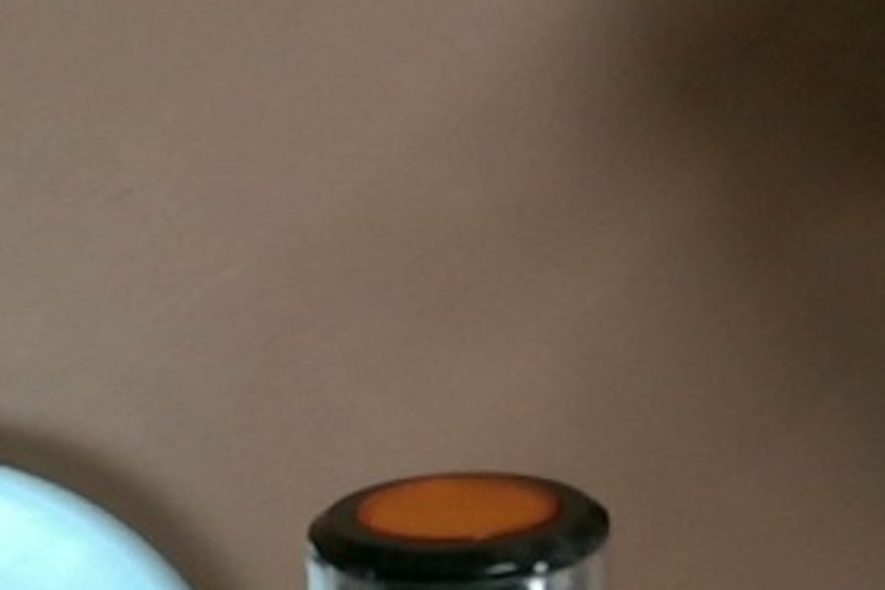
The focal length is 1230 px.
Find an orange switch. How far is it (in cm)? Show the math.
Location: (461, 585)
Edges: (309, 578), (597, 578)
Apparent span = 597 - 309 = 288 px
Physical span ≈ 3.1 cm
Distance from the camera = focal length × physical span / apparent span = 1230 × 3.1 / 288 = 13.2 cm
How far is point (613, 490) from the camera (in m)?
0.376
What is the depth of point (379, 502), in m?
0.145
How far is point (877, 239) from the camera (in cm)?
37.3
